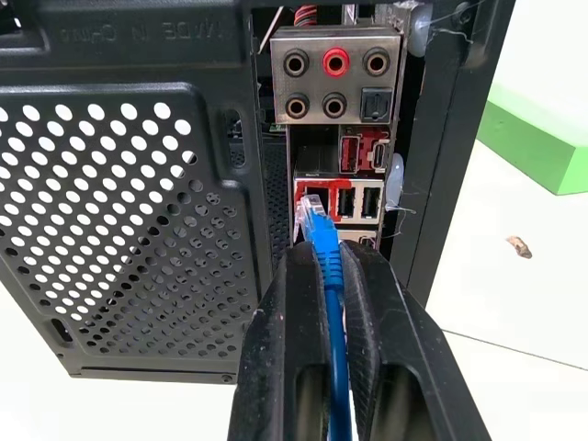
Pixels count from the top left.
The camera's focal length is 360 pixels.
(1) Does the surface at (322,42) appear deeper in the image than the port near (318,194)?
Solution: No
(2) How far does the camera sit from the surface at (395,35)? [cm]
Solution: 9.8 centimetres
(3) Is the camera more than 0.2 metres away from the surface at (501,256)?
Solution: Yes
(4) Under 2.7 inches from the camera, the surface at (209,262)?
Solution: No
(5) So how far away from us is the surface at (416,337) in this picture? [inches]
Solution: 2.5 inches
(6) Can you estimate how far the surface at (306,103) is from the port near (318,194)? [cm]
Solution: 3.5 centimetres
